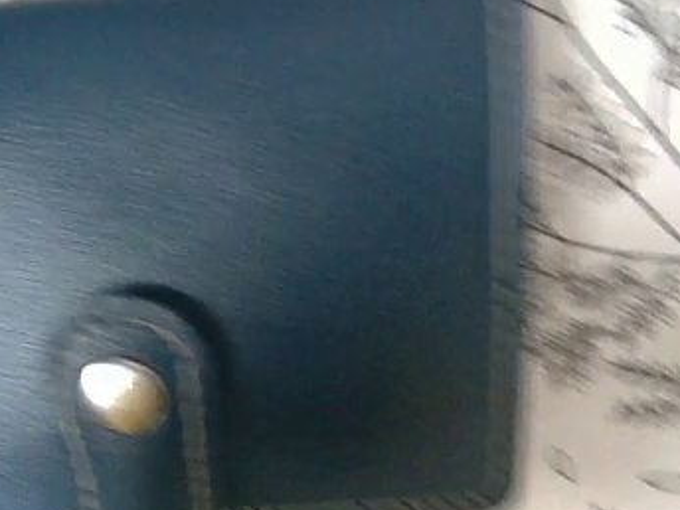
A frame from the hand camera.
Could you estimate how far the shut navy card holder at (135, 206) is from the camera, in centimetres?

9.8 centimetres

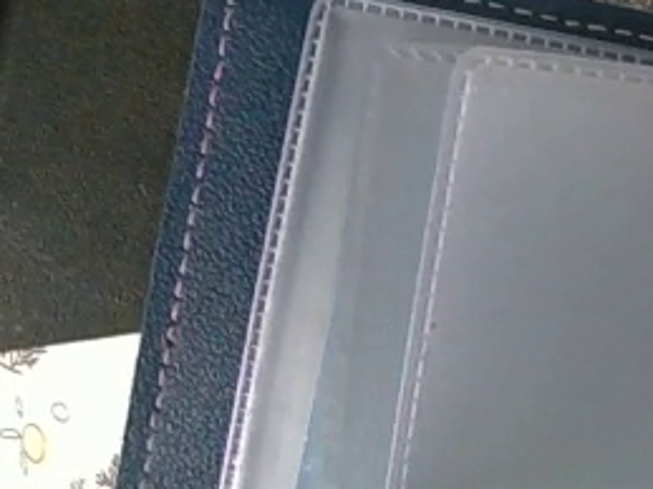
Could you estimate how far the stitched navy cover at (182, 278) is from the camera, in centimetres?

11.6 centimetres

